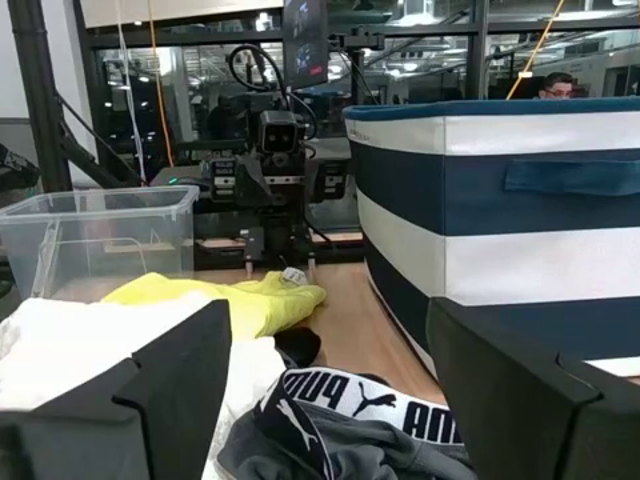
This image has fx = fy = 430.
- Lateral alignment with the white garment @ column 60, row 342: which direction should the gripper move? Return JSON.
- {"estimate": "left"}
- Straight-line from the fingertips, is the neon-yellow garment @ column 274, row 302 at most 20 cm away? Return JSON.
- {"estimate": false}
- When the neon-yellow garment @ column 274, row 302 is the comparison point, does the white garment @ column 60, row 342 sit farther from the camera or closer to it? Return JSON.
- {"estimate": "closer"}
